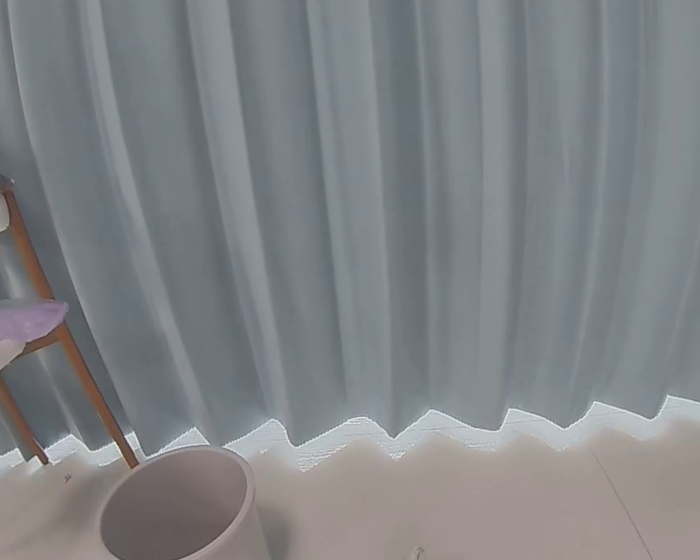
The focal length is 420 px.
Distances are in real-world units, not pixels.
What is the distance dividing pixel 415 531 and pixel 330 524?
158 millimetres

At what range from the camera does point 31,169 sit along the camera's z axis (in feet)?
2.428

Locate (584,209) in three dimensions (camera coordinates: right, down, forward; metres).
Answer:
(0.421, -0.146, 0.720)

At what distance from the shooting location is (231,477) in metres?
0.569

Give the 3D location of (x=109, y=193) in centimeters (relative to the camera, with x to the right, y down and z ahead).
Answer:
(-47.6, -19.0, 80.3)

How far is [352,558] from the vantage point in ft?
1.945

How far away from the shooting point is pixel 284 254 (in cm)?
79.7

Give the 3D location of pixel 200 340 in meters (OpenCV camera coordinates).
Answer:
(-0.309, 0.114, 0.845)

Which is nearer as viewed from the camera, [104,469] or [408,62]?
[408,62]

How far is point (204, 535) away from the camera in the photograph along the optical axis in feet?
2.019

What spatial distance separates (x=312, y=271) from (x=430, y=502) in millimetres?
498

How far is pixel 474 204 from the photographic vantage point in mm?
739

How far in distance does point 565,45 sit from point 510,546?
0.840 m

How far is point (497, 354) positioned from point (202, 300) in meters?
0.605

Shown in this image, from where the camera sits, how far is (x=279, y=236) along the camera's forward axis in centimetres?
78.4

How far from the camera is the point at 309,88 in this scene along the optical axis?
737 mm

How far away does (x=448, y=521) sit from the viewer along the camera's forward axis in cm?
64.8

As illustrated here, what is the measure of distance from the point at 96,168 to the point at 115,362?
398mm

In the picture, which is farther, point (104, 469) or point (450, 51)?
point (104, 469)

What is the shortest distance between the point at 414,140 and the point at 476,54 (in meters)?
0.174
